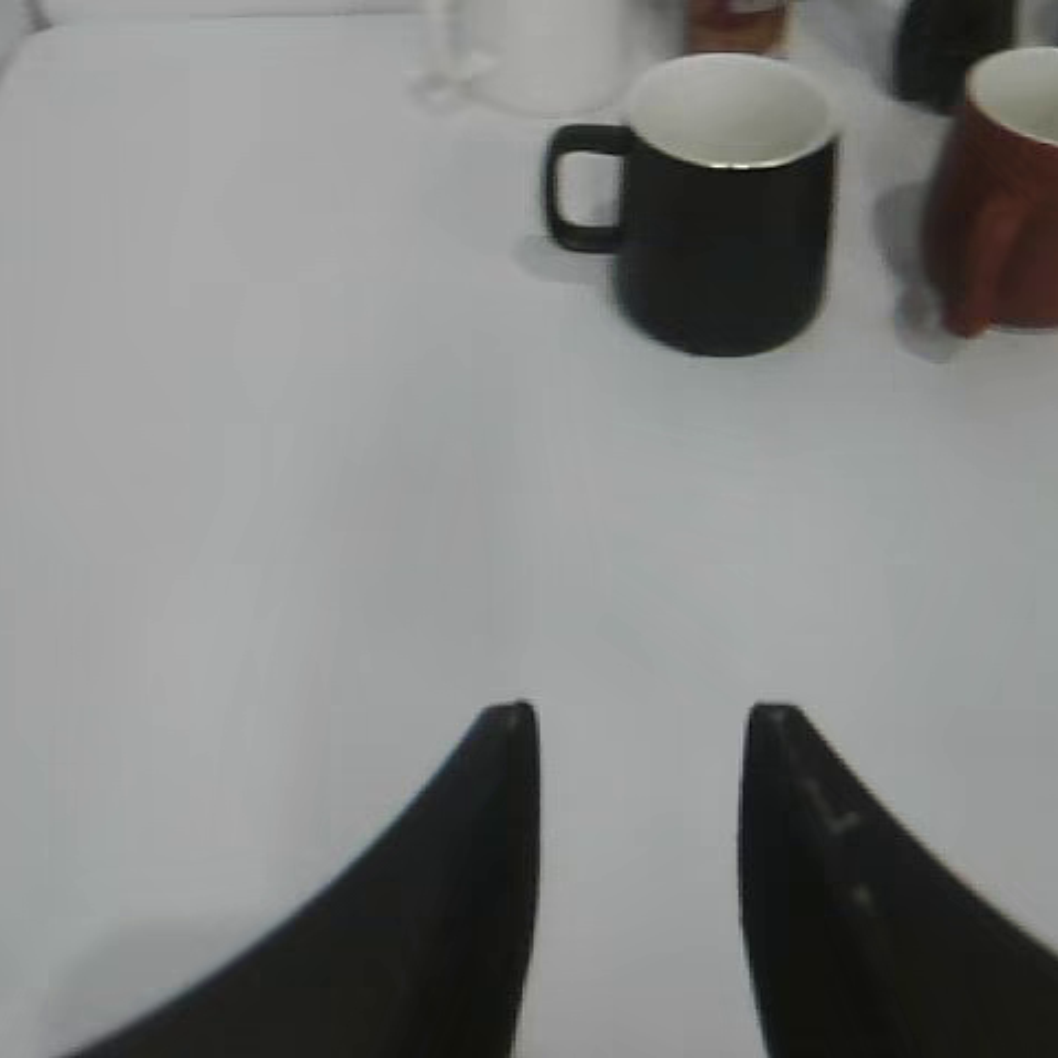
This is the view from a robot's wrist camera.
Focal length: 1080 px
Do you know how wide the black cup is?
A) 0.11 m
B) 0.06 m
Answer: A
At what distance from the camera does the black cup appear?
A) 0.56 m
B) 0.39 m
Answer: B
